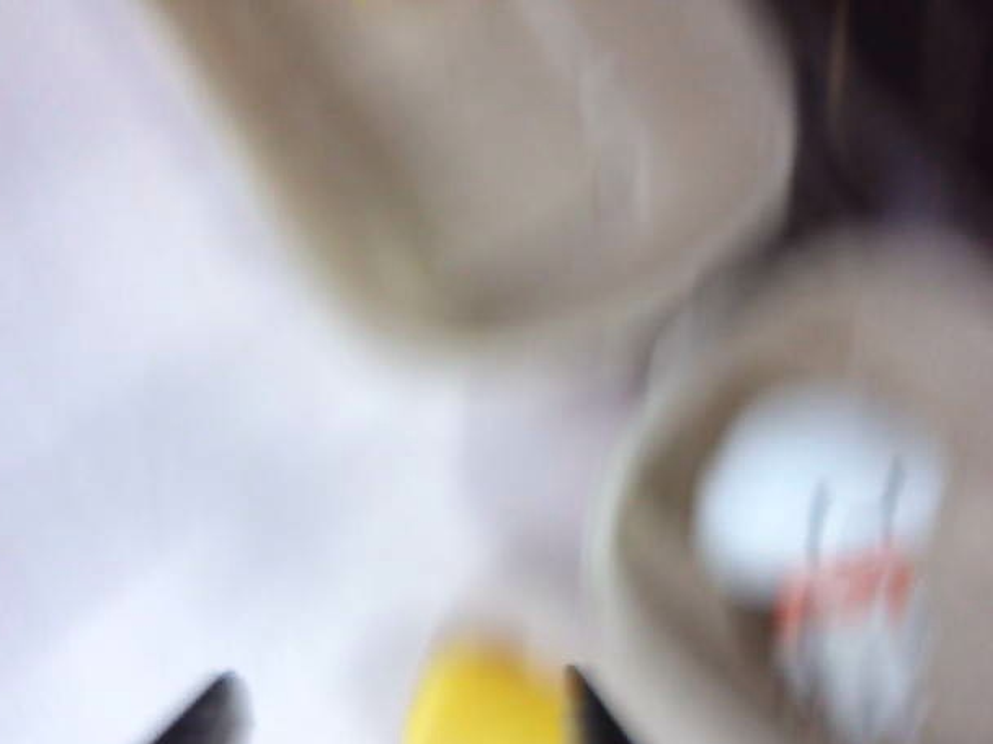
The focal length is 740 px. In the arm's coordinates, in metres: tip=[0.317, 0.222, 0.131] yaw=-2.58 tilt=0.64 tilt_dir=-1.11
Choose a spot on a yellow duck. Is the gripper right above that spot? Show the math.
Yellow duck: pixel (479, 717)
Where the gripper would land: (421, 561)
Offset right in the image: about 0.016 m
Offset up in the image: about -0.036 m
Image right, in the arm's axes = (cos(yaw), sin(yaw)) = (cos(-2.58), sin(-2.58)) = (-0.846, -0.533)
Image up, in the arm's axes = (-sin(yaw), cos(yaw)) = (0.533, -0.846)
Move = offset right * image right + offset up * image up = 0.016 * (-0.846, -0.533) + (-0.036) * (0.533, -0.846) = (-0.033, 0.022) m
New position = tip + move = (0.317, 0.222) + (-0.033, 0.022) = (0.284, 0.244) m
Distance to move = sqrt((-0.033)^2 + 0.022^2) = 0.040 m
Lined up (within 0.02 m)? 0.040 >= 0.02, so no
